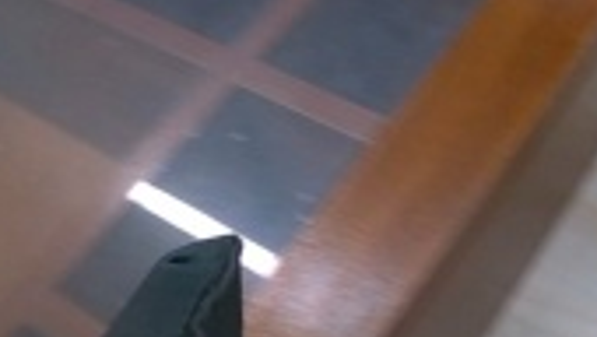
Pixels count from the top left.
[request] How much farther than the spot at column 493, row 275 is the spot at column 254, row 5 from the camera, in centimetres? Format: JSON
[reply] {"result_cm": 2.5}
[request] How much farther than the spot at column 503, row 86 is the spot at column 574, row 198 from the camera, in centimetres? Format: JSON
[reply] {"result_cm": 4.8}
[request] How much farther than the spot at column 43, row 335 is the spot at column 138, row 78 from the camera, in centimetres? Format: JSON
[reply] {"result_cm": 3.9}
